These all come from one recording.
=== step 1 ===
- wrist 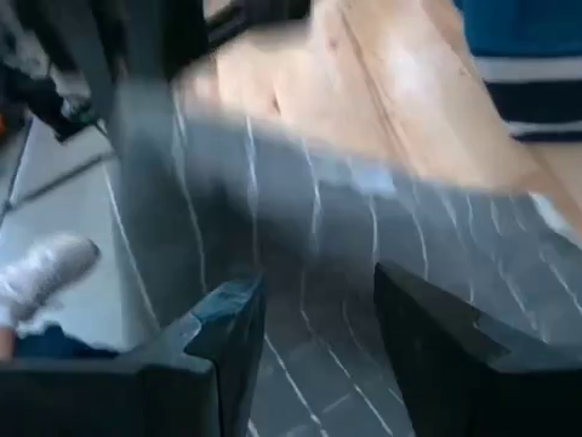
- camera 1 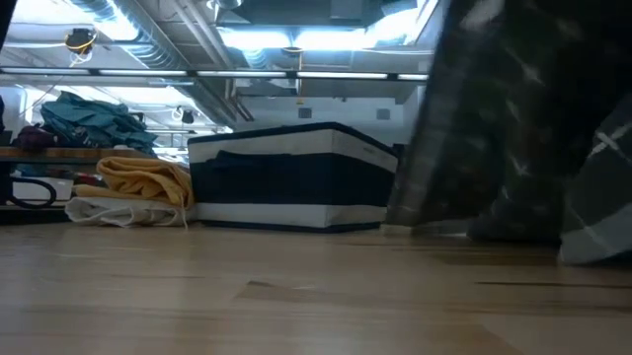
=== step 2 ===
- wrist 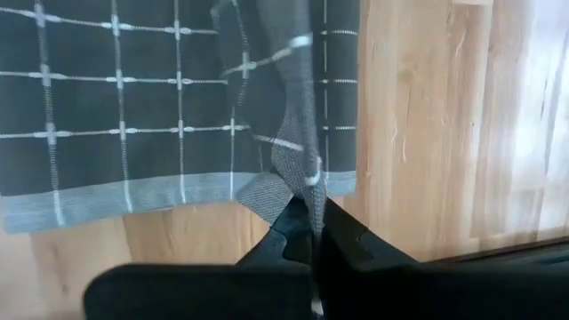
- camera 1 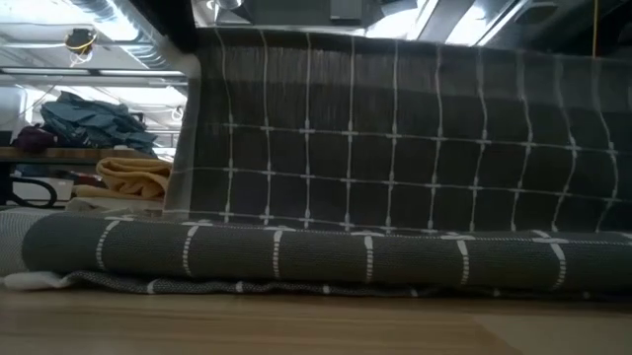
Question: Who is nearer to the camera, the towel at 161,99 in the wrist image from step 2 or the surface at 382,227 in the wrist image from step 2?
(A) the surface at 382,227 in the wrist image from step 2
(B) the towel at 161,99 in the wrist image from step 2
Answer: B

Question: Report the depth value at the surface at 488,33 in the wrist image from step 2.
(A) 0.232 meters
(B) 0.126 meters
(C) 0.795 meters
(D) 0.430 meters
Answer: A

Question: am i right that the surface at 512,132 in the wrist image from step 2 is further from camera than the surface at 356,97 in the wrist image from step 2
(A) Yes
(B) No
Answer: A

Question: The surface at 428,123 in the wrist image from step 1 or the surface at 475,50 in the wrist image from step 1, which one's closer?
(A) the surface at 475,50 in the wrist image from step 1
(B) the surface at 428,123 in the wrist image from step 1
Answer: A

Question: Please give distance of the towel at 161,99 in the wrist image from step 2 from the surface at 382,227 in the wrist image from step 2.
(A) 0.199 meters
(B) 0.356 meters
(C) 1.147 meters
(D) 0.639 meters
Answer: A

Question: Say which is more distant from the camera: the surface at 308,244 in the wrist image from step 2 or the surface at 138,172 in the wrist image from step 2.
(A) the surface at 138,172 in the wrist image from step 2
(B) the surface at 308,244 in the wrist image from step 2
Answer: A

